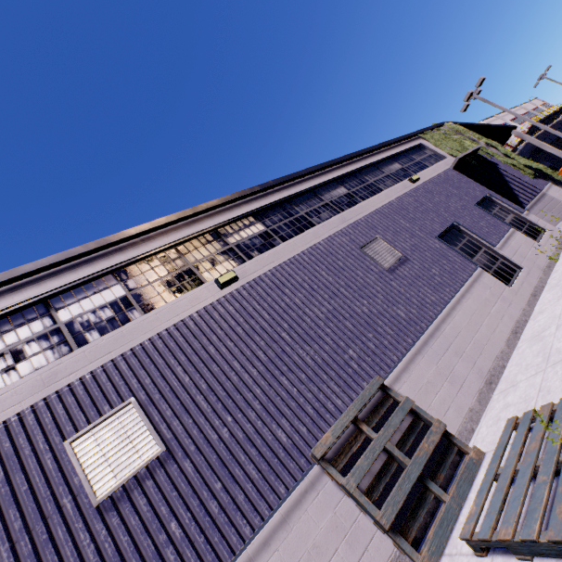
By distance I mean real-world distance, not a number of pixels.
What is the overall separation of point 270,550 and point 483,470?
10.7 ft

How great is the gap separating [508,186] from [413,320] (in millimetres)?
12146

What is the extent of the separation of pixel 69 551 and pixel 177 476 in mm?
1338

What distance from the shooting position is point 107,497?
4048 millimetres

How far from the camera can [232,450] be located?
466 cm

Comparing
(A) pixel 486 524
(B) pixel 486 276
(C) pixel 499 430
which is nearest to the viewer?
(A) pixel 486 524

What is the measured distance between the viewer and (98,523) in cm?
389

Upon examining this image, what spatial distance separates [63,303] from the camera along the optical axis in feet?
19.2

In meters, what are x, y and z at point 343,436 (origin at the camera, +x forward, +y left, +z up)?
(5.07, -1.07, -2.64)

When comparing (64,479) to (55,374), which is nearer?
(64,479)

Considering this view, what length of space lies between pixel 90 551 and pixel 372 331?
18.5 ft

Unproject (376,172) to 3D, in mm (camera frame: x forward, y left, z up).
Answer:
(11725, -3849, 4330)

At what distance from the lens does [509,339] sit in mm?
7155

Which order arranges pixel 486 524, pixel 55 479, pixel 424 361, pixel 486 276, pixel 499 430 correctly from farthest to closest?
pixel 486 276
pixel 424 361
pixel 499 430
pixel 55 479
pixel 486 524

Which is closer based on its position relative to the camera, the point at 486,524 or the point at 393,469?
the point at 486,524

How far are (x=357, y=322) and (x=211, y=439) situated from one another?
3.75m

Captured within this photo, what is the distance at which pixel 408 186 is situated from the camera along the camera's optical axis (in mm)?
11164

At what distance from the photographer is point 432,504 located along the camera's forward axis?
15.3 ft

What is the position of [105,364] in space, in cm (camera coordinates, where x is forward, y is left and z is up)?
(513, 298, -142)

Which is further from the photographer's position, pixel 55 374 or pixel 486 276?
pixel 486 276

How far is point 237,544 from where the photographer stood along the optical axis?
3985 mm

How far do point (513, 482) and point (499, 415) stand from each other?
1.82m

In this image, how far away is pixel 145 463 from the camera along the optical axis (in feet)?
14.2
